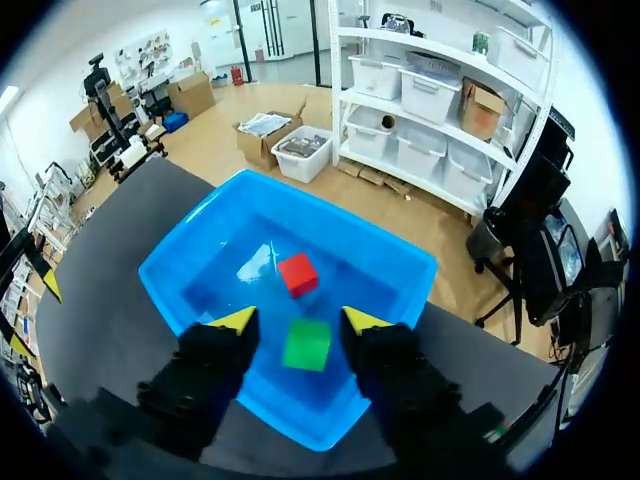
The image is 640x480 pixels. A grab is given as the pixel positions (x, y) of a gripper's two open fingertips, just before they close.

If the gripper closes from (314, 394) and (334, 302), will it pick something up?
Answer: Yes

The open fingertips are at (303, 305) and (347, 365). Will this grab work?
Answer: No

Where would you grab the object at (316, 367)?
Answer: [[278, 342], [342, 347]]

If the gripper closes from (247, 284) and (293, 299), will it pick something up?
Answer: No

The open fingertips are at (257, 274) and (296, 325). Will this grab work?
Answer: No

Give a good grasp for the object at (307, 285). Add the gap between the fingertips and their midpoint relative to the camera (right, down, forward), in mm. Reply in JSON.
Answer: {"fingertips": [[276, 290], [321, 268]], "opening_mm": 52, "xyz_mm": [-9, 47, 214]}

